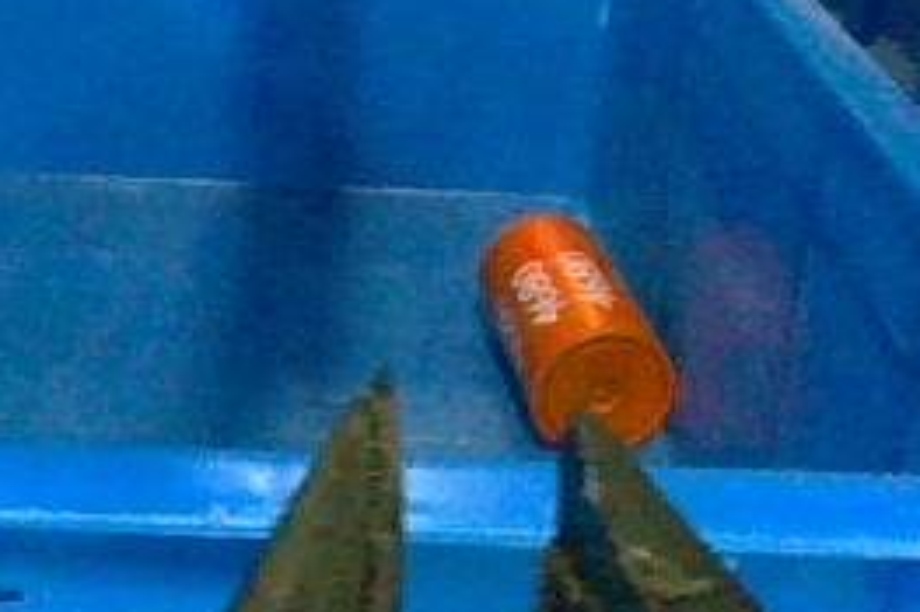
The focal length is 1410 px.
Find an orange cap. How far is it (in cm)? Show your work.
Location: (575, 326)
Edges: (505, 361), (637, 306)
Size in pixels = sqrt((637 - 505)**2 + (361 - 306)**2) = 143 px
True size ~ 4.6 cm
Depth = focal length * true size / size in pixels = 1410 * 4.6 / 143 = 45.4 cm
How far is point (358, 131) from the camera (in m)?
0.60
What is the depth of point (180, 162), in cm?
60.5
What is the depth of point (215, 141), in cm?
60.1
